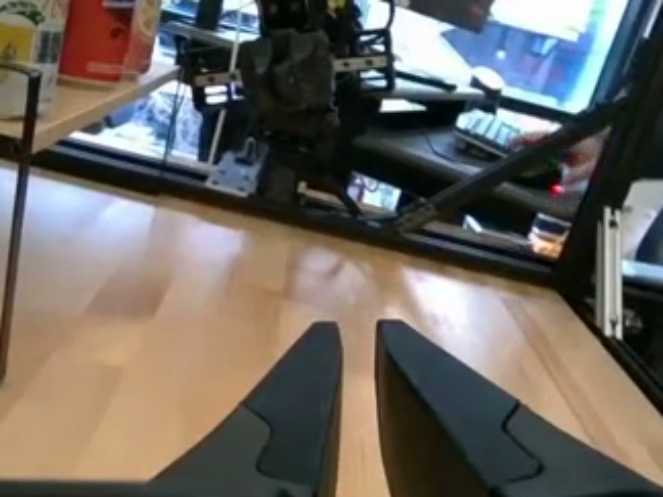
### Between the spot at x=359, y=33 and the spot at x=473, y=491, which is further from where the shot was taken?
spot at x=359, y=33

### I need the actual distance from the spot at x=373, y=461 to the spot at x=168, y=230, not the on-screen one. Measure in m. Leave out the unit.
0.34

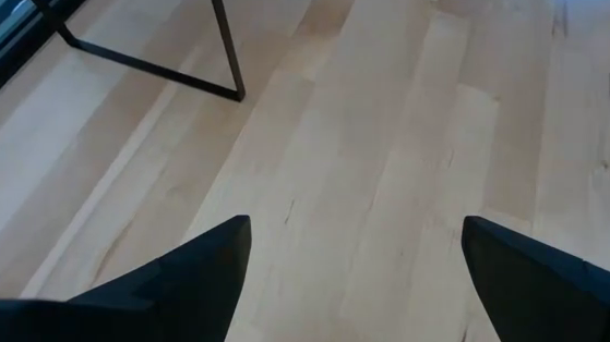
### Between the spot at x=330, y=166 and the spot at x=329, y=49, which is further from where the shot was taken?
spot at x=329, y=49

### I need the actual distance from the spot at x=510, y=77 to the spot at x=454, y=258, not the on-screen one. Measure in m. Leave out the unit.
0.22

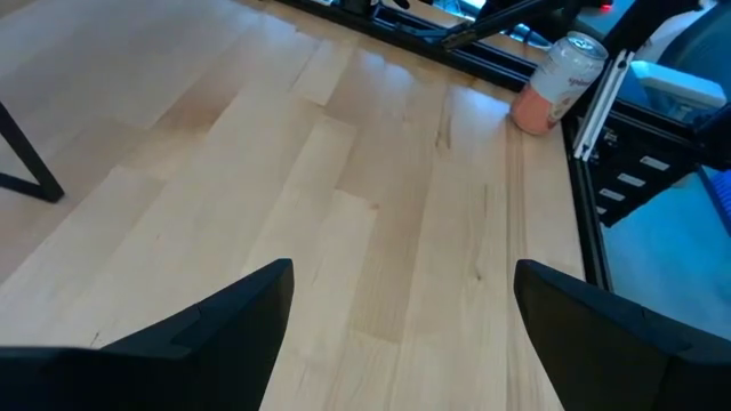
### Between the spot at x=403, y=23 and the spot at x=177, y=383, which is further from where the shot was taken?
spot at x=403, y=23

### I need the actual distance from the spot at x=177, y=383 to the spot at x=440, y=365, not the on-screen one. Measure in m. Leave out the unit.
0.28

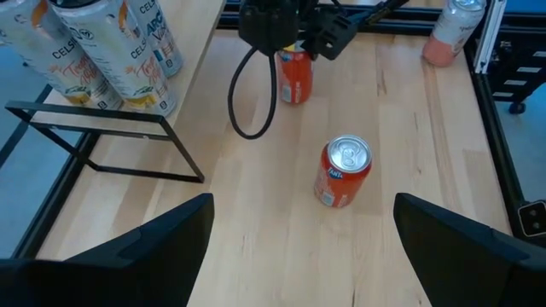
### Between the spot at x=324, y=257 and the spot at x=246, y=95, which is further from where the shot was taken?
spot at x=246, y=95

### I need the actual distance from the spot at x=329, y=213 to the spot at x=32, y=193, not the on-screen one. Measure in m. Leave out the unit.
1.67

